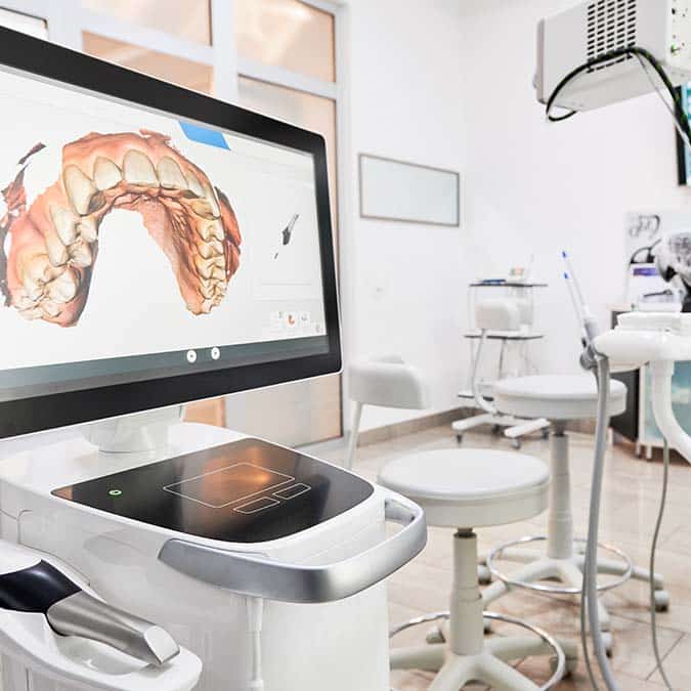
> What depth does the camera see the scanner handpiece at?
81.8 cm
> Distance from the monitor stand located at x=133, y=431 to the monitor screen located at x=131, y=240?
21.5 cm
> What is the depth value of the monitor stand?
102.0 cm
> The monitor screen located at x=131, y=240 is how far from the camera?
95.3 cm
> between the spot at pixel x=480, y=144 and the spot at pixel x=78, y=320 which is further from camera
the spot at pixel x=480, y=144
> If I'm looking through this camera, how far away is the spot at pixel x=462, y=53?
495.6 cm
> What's the camera's distance to the spot at pixel x=473, y=181?
497.3 cm
> Please compute the straight-line distance between the spot at pixel x=78, y=320 and the scanner handpiece located at x=51, y=598.
26.2 cm
